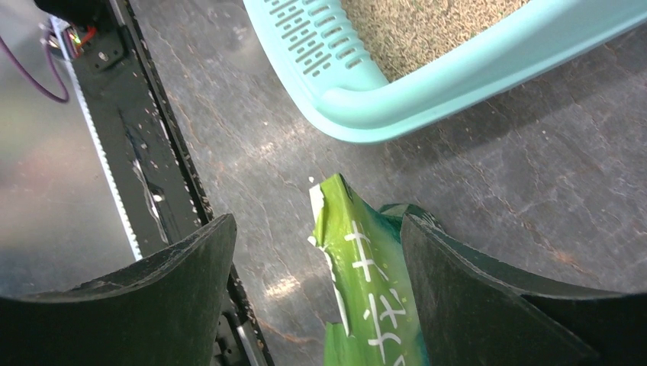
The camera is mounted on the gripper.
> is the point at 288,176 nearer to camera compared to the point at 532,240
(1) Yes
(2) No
2
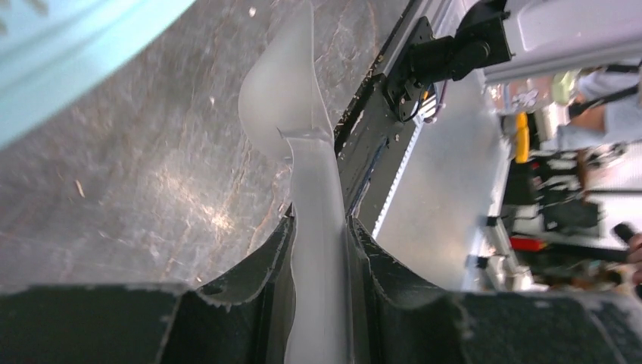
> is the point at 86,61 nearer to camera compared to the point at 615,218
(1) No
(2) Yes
2
